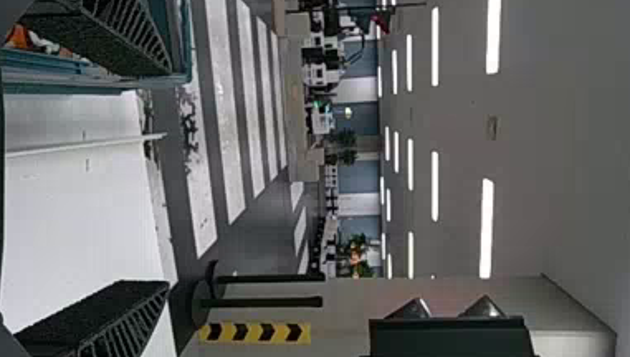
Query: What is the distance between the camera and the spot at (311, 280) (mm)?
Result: roughly 2791 millimetres
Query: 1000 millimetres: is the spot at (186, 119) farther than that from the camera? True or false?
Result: true
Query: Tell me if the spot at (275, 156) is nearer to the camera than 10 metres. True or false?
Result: true
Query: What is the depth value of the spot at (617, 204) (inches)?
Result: roughly 86.4 inches
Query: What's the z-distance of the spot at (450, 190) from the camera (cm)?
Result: roughly 552.6 centimetres
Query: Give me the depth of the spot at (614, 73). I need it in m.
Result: roughly 2.184 metres
